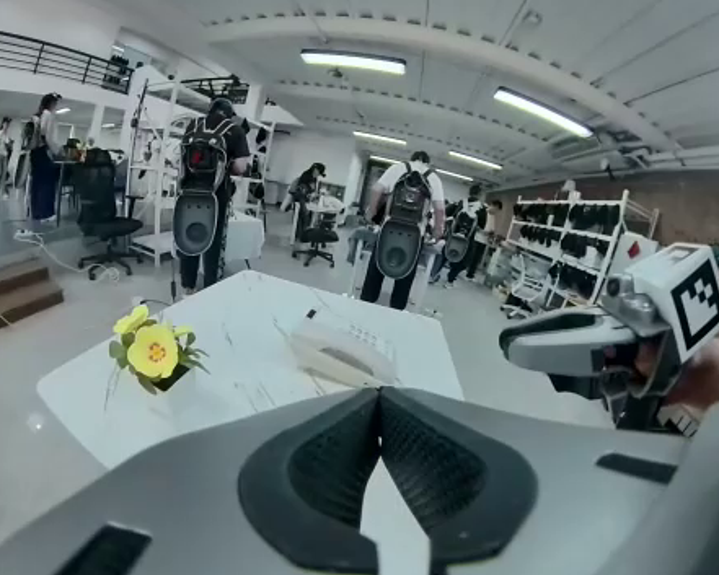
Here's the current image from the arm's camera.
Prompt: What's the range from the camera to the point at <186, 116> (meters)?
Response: 2.06 m.

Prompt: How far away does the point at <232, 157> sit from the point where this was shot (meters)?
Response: 1.58 m.

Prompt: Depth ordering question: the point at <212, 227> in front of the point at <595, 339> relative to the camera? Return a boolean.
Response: False

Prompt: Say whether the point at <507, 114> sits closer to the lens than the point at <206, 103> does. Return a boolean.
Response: False

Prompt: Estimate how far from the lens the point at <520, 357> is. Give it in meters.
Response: 0.16 m.

